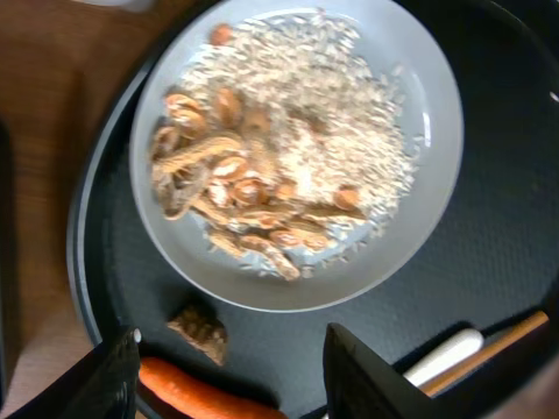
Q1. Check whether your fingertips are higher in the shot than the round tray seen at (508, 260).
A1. No.

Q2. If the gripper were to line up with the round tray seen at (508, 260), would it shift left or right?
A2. My answer: right.

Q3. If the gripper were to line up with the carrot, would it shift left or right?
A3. My answer: left.

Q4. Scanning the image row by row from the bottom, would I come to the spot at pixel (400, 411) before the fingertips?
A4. Yes.

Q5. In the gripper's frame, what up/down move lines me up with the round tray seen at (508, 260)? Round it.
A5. Shift 8cm down.

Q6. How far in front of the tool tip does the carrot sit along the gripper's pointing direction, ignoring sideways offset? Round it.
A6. 11cm more.

